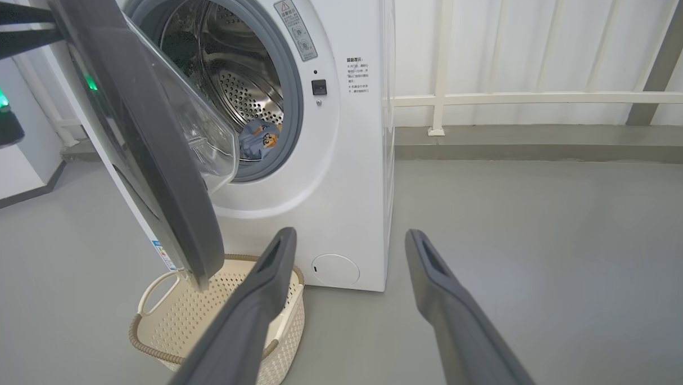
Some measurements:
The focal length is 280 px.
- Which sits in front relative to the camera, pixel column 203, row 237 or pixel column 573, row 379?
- pixel column 203, row 237
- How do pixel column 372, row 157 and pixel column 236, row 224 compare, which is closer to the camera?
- pixel column 372, row 157
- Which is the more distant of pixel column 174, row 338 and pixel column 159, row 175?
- pixel column 174, row 338
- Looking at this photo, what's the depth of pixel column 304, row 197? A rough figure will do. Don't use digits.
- five hundred five millimetres
